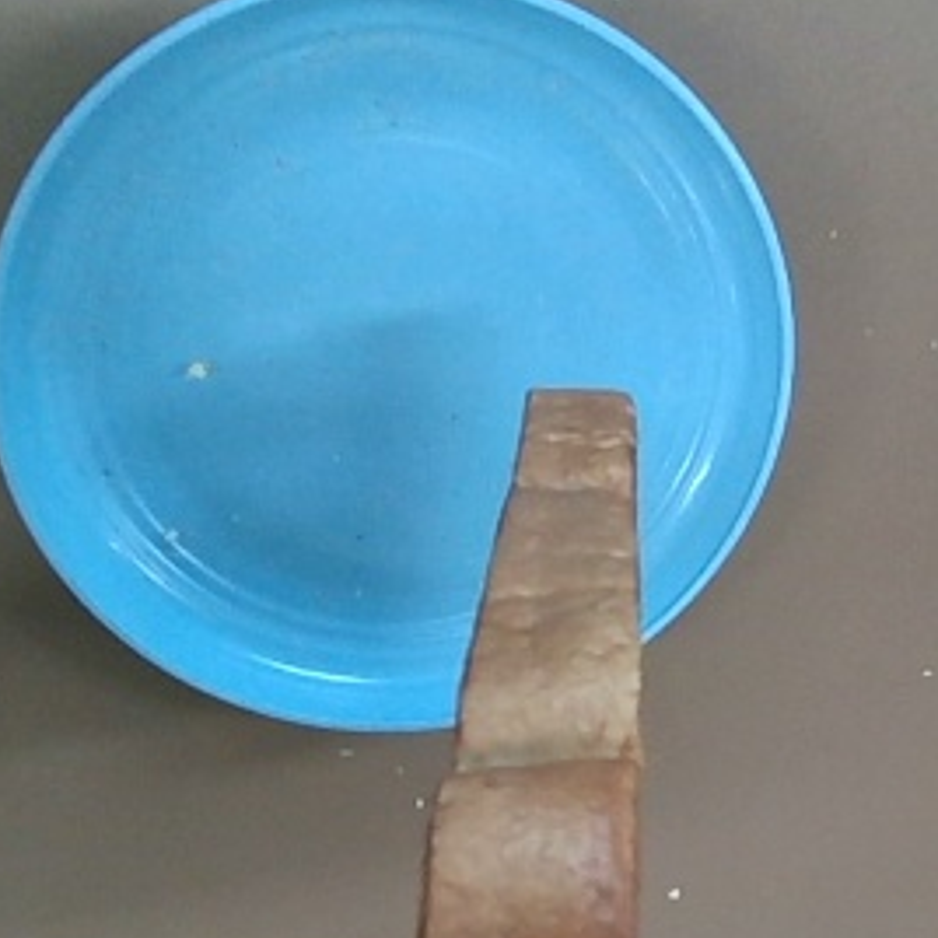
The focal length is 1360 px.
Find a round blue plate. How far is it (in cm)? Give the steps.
Pixel: (372, 204)
Endpoints: (20, 501), (750, 178)
Apparent span = √((750 − 20)² + (501 − 178)²) = 798 px
Actual span ≈ 19.2 cm
Distance = focal length × actual span / apparent span = 1360 × 19.2 / 798 = 32.7 cm
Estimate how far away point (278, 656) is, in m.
0.37
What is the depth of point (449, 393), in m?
0.36
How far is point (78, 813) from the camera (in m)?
0.39
